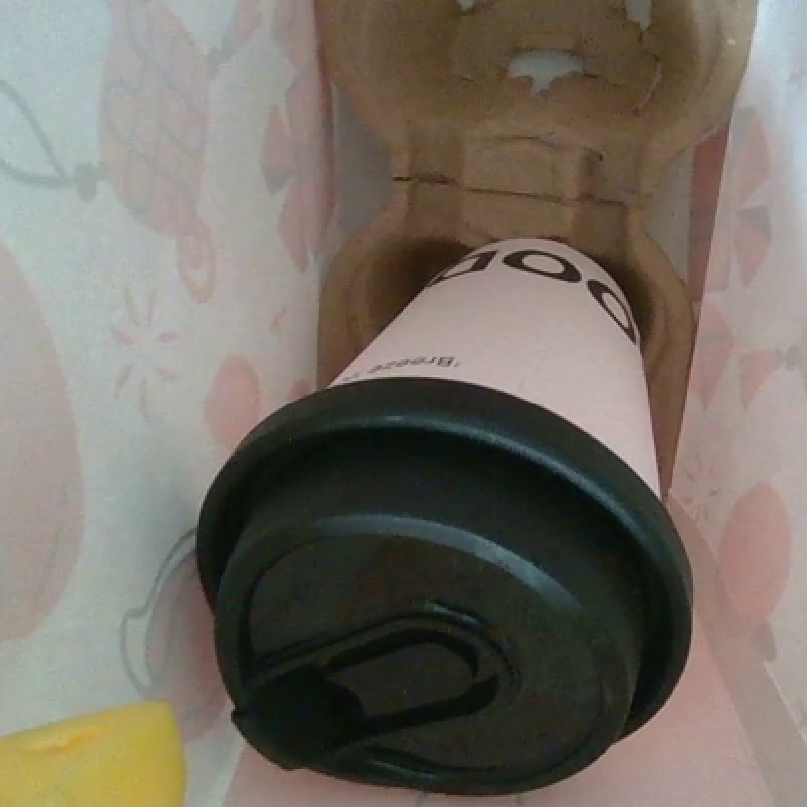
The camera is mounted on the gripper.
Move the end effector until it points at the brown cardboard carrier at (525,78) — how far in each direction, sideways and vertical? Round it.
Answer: 0 inches to the right; 3 inches up.
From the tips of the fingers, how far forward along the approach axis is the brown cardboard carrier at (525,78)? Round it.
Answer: 7 inches.
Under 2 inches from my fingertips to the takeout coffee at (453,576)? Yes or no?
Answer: Yes.
